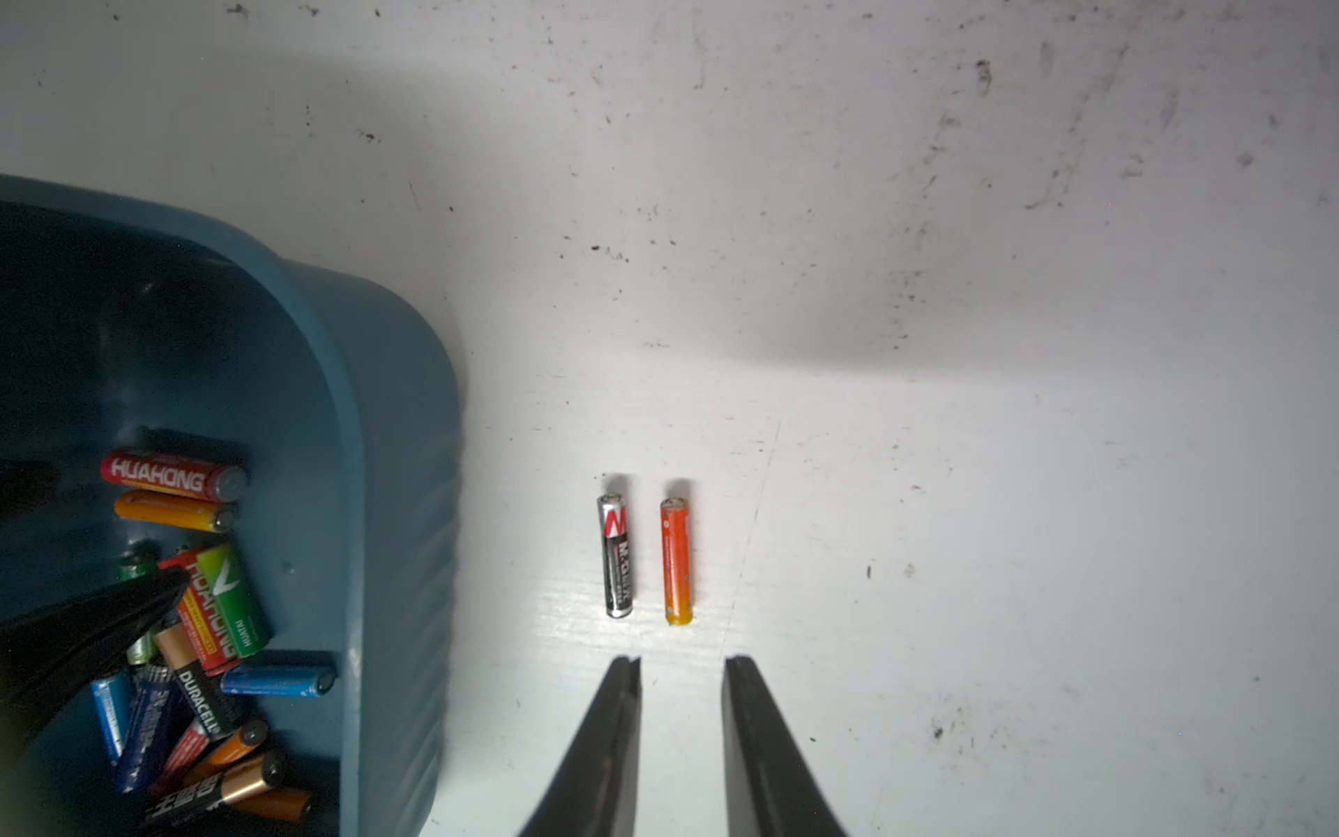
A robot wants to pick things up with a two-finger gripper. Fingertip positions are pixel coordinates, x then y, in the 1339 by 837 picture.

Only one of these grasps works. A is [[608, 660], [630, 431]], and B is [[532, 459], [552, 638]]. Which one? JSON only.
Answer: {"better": "A", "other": "misses"}

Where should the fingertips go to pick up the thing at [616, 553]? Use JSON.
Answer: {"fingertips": [[615, 434], [619, 658]]}

